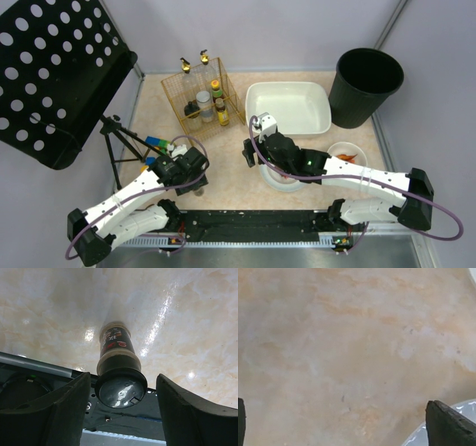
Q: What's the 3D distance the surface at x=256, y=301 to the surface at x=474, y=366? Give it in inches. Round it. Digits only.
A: 9
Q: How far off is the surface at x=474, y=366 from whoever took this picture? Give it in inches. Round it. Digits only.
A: 13
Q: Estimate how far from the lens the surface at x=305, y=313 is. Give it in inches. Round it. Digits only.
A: 14
